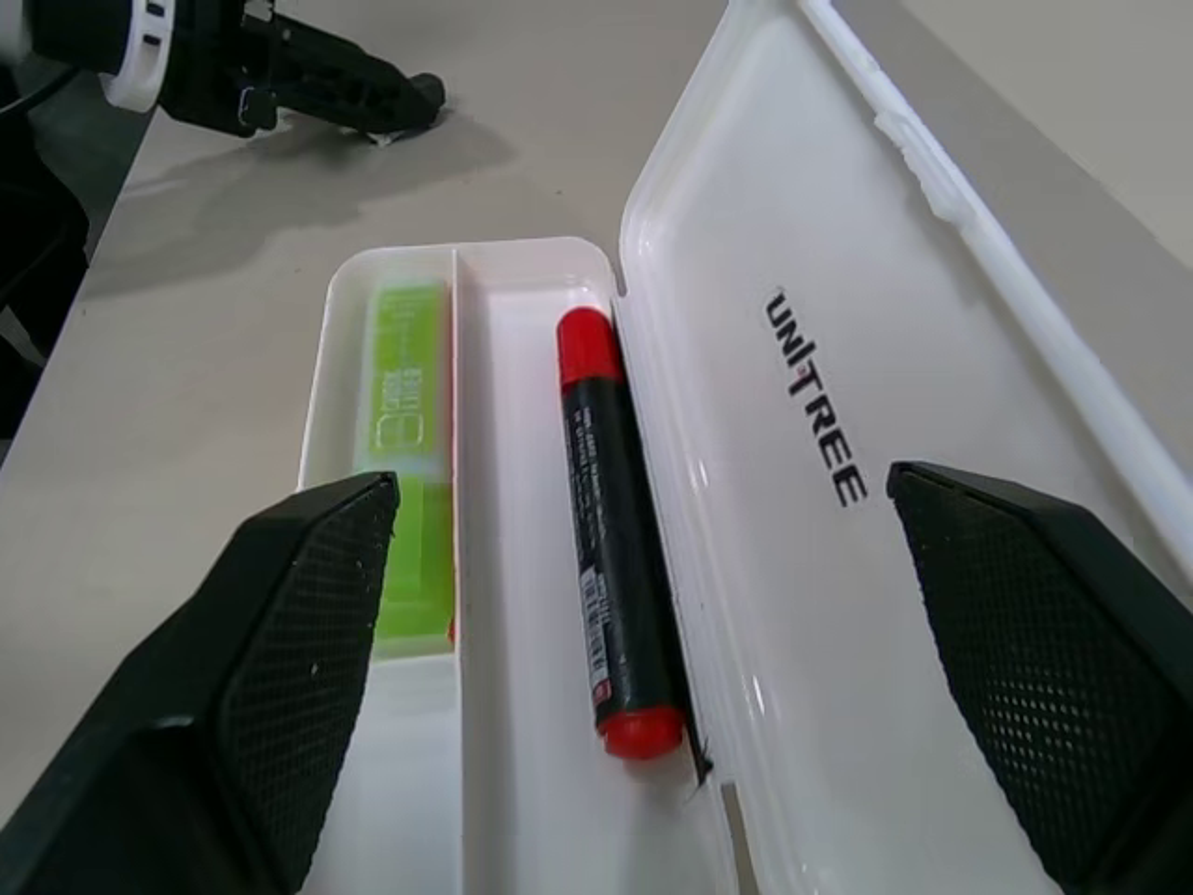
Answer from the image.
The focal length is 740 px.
Looking at the picture, what's the actual width of the red marker located at (608, 543)? Reply in plain English.
Side to side, the width of the red marker located at (608, 543) is about 0.02 m.
